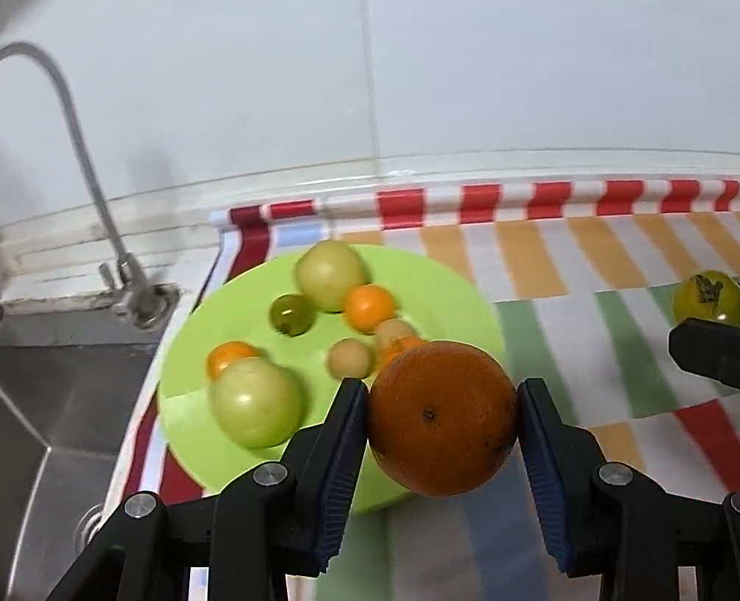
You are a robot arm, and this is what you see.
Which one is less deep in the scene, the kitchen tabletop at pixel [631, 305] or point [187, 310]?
That's the kitchen tabletop at pixel [631, 305].
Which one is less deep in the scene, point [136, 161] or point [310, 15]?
That's point [310, 15].
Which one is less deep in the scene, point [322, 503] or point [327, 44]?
That's point [322, 503].
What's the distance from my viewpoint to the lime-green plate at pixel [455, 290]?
12.0 inches or so.
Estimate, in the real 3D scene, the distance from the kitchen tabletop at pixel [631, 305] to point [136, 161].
Around 18.0 inches, point to point.
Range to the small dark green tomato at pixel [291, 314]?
It's 11.8 inches away.
